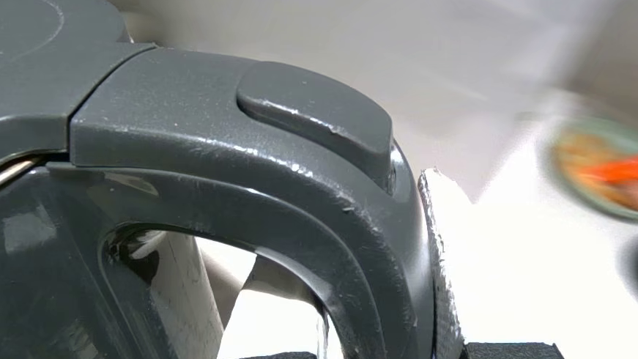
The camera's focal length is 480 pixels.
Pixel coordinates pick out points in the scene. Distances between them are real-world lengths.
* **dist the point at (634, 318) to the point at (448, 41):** 15.4 inches
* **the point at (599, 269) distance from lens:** 22.5 inches
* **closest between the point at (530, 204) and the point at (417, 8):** The point at (417, 8)
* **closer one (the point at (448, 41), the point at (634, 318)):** The point at (448, 41)
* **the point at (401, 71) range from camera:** 18.4 inches
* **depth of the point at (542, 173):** 26.5 inches
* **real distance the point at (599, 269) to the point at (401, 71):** 14.2 inches
